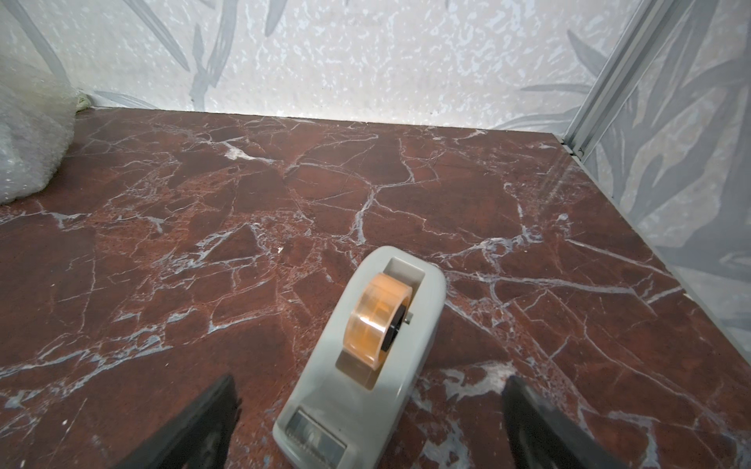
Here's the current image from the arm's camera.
Across and up/down, how far is the orange-cored tape roll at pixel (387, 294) from where the TCP is pointing? [metres] Just the number. Positive means right and down.
=> (0.01, 0.00)
Please tell me the depth of the orange-cored tape roll as seen from the camera. [metres] Just the number.
=> 0.13
